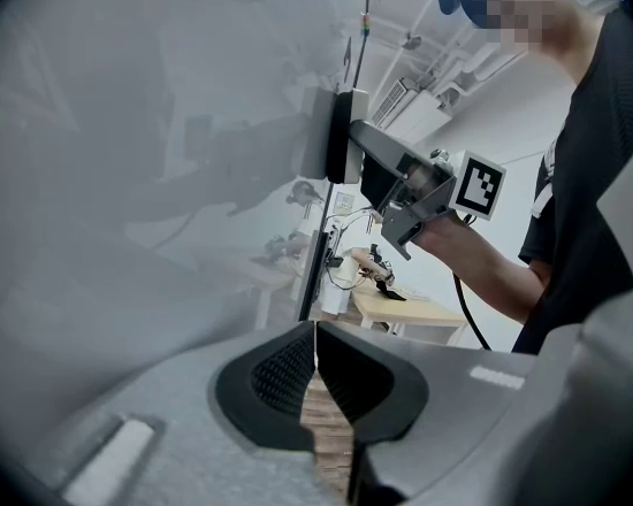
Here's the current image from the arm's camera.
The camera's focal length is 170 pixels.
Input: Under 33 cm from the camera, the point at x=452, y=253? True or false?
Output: True.
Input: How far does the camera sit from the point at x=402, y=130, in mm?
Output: About 2051 mm from the camera.
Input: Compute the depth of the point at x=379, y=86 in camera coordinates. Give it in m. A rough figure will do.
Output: 1.46 m.
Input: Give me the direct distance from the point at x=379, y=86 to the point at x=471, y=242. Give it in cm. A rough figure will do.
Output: ~239 cm
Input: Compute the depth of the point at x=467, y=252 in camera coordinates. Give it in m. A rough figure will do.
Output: About 0.17 m.
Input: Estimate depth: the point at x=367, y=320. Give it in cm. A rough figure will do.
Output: 112 cm, roughly.
